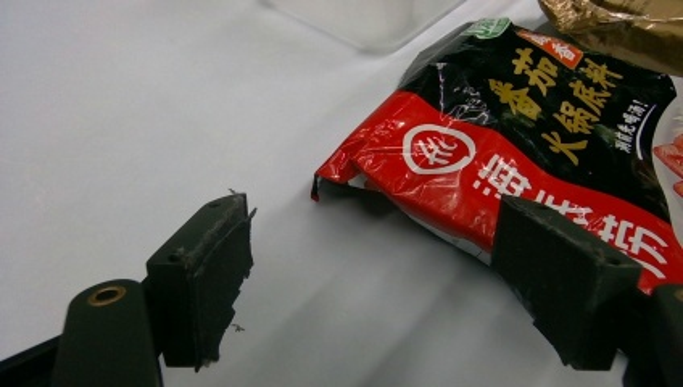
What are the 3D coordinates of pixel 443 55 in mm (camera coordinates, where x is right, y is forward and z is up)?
(48, 163, 65)

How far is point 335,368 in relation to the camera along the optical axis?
0.378 ft

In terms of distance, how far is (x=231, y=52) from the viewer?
8.72 inches

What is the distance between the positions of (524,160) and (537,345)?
6.5 centimetres

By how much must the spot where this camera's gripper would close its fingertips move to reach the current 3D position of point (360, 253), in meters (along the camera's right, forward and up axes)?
(-0.002, 0.026, -0.016)

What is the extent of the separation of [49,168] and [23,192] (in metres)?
0.01

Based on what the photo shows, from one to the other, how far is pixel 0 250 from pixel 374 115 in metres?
0.16

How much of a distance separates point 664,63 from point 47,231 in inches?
12.15

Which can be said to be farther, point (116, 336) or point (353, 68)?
point (353, 68)

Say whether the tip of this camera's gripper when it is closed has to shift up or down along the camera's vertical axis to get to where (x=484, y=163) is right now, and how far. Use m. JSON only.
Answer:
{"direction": "up", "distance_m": 0.018}

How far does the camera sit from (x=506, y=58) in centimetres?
16.0

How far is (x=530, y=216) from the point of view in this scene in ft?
0.26

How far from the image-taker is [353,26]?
0.23 metres

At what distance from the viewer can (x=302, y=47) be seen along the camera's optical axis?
22.4cm

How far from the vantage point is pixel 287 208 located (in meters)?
0.15

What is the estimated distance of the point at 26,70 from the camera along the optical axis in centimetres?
21.3

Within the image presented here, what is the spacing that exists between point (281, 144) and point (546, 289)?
13.3 centimetres

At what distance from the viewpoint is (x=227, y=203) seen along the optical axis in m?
0.08

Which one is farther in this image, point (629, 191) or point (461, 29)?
point (461, 29)

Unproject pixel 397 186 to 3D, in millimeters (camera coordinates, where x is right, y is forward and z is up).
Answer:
(19, 121, 3)

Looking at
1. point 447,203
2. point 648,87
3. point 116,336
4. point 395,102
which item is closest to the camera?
point 116,336

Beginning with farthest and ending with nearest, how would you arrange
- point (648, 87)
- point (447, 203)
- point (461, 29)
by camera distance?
point (461, 29) → point (648, 87) → point (447, 203)

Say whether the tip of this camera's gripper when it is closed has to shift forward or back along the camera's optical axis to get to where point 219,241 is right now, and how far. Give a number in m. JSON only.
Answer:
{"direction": "back", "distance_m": 0.040}

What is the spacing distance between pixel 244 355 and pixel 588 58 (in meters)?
0.20

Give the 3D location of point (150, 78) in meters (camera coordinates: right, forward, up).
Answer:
(-0.114, 0.207, 0.069)

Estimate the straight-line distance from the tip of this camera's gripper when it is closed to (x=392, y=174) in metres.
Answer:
0.02

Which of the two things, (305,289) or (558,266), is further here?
(305,289)
